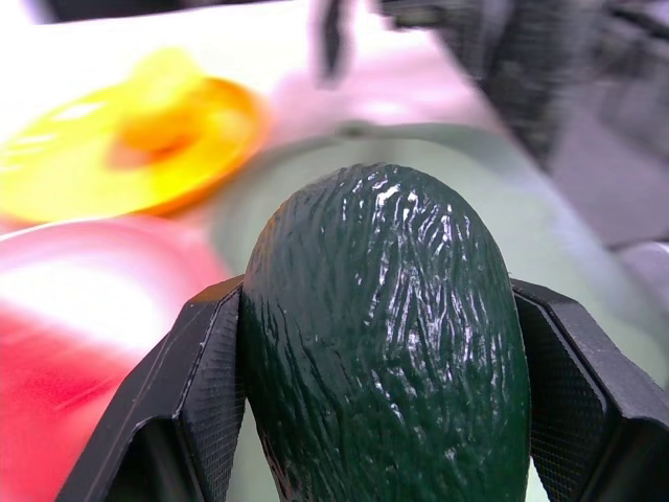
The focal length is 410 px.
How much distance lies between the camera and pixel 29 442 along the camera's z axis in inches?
6.27

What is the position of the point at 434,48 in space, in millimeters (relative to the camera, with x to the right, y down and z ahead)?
(101, -211, 414)

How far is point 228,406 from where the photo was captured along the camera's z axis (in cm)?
7.5

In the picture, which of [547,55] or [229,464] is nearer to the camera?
[229,464]

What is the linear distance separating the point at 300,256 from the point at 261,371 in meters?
0.022

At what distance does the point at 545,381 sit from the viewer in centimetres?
7.3

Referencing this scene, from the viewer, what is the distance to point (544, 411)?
2.86 inches

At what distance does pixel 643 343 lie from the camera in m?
0.172

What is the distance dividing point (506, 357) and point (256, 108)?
0.286m

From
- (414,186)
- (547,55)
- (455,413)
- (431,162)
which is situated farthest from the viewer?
(547,55)

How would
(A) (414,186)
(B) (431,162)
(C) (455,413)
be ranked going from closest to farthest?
(C) (455,413) → (A) (414,186) → (B) (431,162)

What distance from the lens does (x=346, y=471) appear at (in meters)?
0.062

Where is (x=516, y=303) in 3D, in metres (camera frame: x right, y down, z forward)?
(0.038, 0.010, 0.085)

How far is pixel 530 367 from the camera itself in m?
0.078

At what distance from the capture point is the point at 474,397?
0.204ft

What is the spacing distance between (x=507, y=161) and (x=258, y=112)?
0.587ft

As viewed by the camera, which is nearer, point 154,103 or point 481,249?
point 481,249

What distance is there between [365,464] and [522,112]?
3.265ft

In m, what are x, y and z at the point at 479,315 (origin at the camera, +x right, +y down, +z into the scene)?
(0.024, 0.010, 0.068)

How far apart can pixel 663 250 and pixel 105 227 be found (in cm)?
41.2

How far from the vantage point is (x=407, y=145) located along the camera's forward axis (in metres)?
0.291
